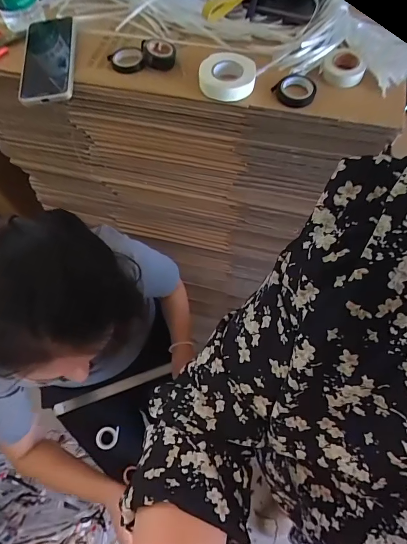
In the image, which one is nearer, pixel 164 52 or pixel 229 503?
pixel 229 503

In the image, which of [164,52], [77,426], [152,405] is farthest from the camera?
[77,426]

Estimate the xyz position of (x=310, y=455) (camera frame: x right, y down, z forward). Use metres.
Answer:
(0.083, 0.143, 0.276)

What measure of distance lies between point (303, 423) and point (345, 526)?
0.344ft

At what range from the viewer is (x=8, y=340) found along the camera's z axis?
13.63 inches

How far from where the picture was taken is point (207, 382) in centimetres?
31.2

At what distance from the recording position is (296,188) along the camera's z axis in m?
0.59

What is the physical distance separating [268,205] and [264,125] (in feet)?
0.54

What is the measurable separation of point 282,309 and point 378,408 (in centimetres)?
8.8

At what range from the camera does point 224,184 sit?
24.89 inches

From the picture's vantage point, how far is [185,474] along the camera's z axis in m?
0.27

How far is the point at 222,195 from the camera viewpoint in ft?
2.14

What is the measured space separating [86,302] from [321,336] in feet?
0.89

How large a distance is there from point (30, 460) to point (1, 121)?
0.60 m

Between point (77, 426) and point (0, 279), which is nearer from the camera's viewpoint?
point (0, 279)

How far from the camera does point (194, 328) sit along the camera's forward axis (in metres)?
1.46

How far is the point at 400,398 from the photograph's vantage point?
0.720ft

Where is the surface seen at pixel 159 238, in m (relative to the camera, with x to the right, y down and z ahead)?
(-0.107, -0.082, 0.862)

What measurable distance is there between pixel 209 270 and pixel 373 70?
0.58m

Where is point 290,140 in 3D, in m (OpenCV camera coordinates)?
(0.124, -0.187, 0.506)

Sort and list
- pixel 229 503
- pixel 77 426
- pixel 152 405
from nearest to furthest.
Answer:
pixel 229 503 < pixel 152 405 < pixel 77 426

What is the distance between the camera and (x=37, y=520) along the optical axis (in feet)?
2.85

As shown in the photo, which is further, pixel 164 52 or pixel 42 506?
pixel 42 506
